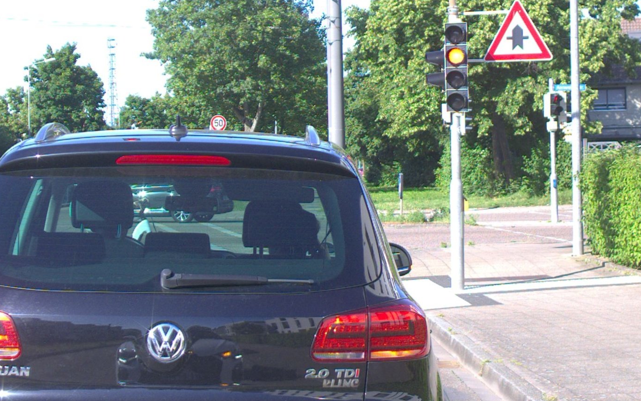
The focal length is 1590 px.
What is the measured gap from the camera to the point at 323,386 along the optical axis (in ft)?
15.4

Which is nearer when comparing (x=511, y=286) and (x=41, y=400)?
(x=41, y=400)

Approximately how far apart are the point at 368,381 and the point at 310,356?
208 mm

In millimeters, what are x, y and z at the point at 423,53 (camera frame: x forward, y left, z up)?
(51010, -3278, 4655)

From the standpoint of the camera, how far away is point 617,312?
1578 centimetres

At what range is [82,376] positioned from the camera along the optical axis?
459cm

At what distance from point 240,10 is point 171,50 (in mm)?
5485

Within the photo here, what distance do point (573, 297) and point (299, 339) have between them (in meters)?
13.9

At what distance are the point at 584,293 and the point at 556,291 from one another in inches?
15.8

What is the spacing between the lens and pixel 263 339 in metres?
4.67

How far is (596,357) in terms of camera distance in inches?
483

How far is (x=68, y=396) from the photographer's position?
470cm

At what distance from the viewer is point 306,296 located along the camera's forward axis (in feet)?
15.5

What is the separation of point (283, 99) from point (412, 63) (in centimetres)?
1883

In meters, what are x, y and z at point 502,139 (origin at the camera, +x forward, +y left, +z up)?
(59.09, -6.72, 2.23)

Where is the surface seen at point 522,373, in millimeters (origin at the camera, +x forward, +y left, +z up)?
(11479, -1442, -1230)

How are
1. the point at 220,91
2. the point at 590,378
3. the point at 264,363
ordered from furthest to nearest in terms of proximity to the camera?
the point at 220,91 > the point at 590,378 > the point at 264,363

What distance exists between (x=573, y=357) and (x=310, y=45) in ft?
186

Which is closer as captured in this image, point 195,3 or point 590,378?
point 590,378

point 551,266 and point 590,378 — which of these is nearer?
point 590,378

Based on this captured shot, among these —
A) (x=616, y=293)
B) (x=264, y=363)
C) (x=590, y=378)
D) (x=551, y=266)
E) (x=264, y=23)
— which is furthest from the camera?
(x=264, y=23)

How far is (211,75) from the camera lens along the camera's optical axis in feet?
232

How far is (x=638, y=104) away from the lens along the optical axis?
7162 cm
